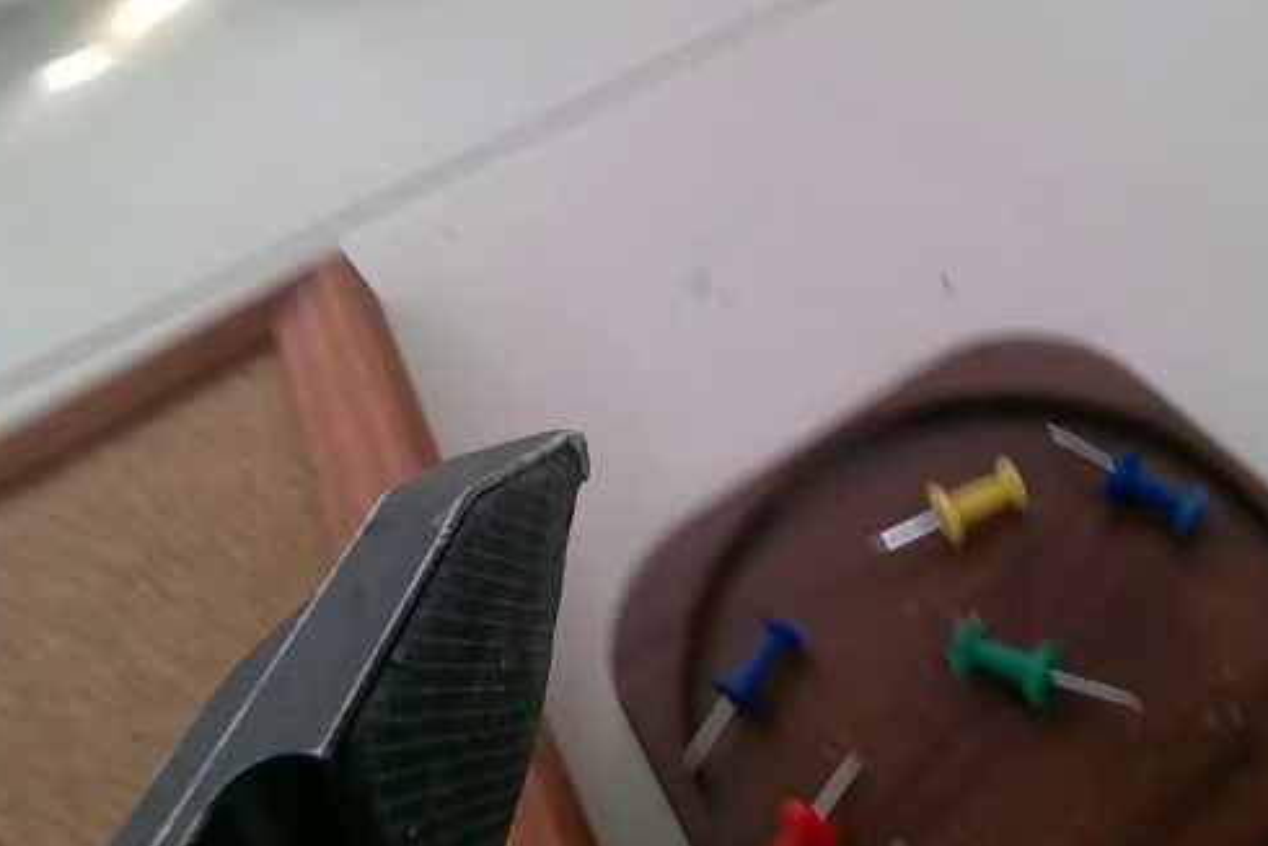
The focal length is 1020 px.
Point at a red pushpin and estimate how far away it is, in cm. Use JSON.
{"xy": [808, 839], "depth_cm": 12.8}
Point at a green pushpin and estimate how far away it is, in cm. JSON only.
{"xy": [1033, 671], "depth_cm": 13.6}
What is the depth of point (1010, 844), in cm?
12.6
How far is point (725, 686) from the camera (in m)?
0.142
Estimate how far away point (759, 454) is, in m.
0.183
